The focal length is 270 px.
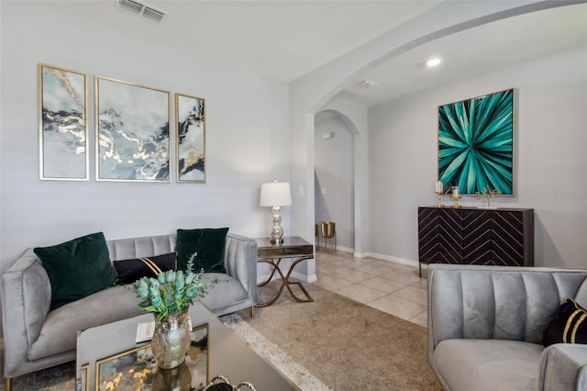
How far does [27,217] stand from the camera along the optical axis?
2188 mm

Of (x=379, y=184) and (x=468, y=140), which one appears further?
(x=379, y=184)

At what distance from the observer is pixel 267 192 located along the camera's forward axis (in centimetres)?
317

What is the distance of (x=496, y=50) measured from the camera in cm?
296

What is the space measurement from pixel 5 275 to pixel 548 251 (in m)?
4.90

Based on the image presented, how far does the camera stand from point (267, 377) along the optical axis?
1.14 meters

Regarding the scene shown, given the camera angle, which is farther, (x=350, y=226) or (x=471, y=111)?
(x=350, y=226)

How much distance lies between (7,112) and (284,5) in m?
2.39

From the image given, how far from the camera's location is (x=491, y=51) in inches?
118

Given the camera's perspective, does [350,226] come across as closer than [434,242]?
No

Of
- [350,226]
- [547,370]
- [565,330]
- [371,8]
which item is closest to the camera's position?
[547,370]

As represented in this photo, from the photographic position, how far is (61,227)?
2328 millimetres

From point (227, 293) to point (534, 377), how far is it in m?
2.01

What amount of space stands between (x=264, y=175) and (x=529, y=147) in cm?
329

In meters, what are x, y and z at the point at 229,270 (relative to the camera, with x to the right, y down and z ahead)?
(-0.63, 0.74, 2.65)

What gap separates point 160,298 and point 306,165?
2749 millimetres

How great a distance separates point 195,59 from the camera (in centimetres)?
312

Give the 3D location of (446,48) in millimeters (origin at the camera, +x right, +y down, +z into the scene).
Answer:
(1661, -1601, 2916)

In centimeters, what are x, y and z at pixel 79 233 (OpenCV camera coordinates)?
(-193, 34, 241)

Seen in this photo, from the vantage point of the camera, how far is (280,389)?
1067 mm

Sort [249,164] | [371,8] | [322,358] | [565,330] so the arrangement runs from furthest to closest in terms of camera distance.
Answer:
[249,164], [371,8], [322,358], [565,330]

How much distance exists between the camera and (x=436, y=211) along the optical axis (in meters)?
3.67

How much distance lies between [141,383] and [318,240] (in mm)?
5045
